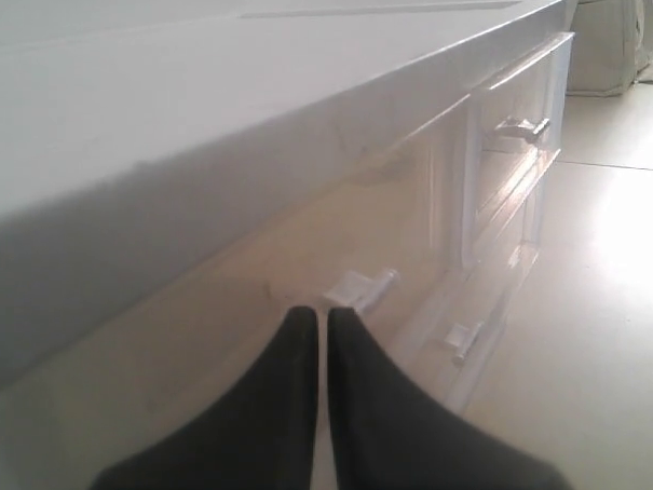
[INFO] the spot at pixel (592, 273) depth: 0.469m
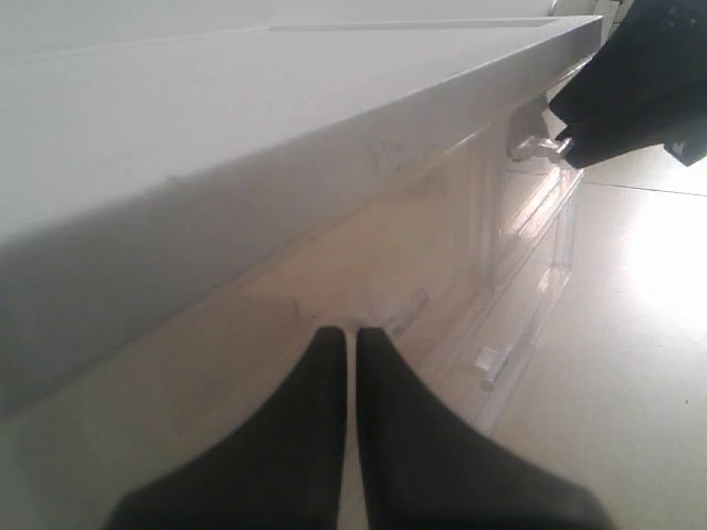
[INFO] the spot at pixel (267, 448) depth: 0.068m
